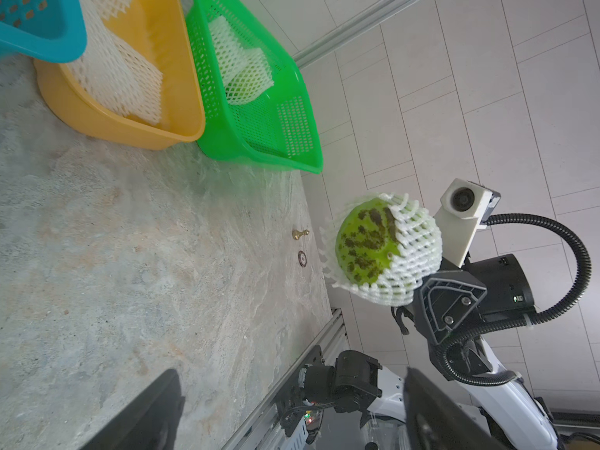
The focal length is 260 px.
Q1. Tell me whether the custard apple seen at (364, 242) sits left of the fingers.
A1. no

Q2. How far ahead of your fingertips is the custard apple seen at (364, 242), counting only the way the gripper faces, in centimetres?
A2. 10.9 cm

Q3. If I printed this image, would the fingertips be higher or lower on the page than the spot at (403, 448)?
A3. higher

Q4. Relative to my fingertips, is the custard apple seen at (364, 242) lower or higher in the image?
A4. higher

